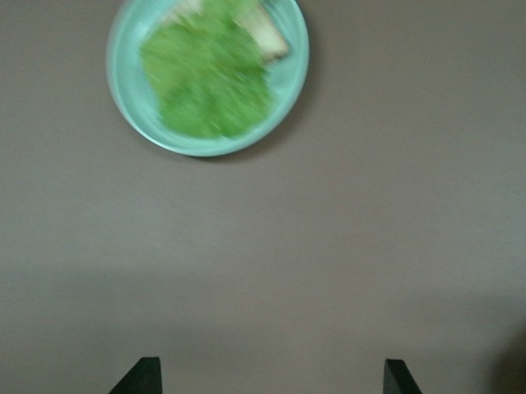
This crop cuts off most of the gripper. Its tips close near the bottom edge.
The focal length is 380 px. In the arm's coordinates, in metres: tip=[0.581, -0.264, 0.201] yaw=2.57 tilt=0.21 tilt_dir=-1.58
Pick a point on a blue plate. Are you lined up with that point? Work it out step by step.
Blue plate: at (138, 19)
Where the gripper would land: (309, 319)
Offset right in the image ≈ -0.166 m
Offset up in the image ≈ 0.308 m
Image right, in the arm's axes = (cos(yaw), sin(yaw)) = (cos(2.57), sin(2.57)) = (-0.841, 0.541)
Image up, in the arm's axes = (-sin(yaw), cos(yaw)) = (-0.541, -0.841)
Move = offset right × image right + offset up × image up = -0.166 × (-0.841, 0.541) + 0.308 × (-0.541, -0.841) = (-0.027, -0.349) m
Goal = tip + move = (0.581, -0.264) + (-0.027, -0.349) = (0.554, -0.613) m
Distance to move = √((-0.027)² + (-0.349)²) = 0.350 m
Lined up (within 0.02 m)? 0.350 ≥ 0.02, so no
